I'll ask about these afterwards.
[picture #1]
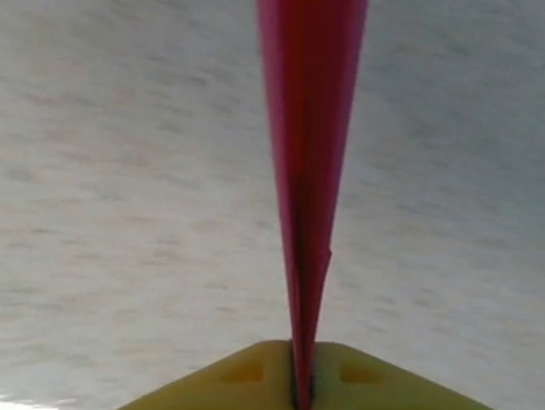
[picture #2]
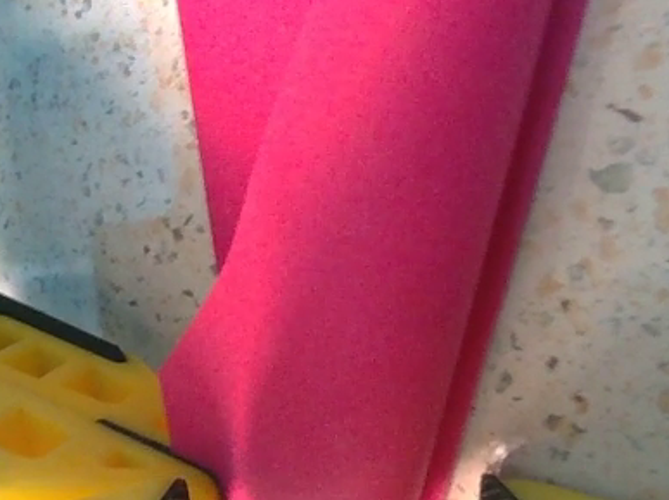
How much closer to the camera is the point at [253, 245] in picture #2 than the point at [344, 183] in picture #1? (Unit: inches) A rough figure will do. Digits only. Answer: 6
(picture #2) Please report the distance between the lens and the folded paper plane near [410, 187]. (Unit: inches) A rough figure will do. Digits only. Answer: 3
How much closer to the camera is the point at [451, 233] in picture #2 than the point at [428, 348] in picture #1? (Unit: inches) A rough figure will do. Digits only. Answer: 7
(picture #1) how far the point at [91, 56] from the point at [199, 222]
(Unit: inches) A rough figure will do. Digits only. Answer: 3
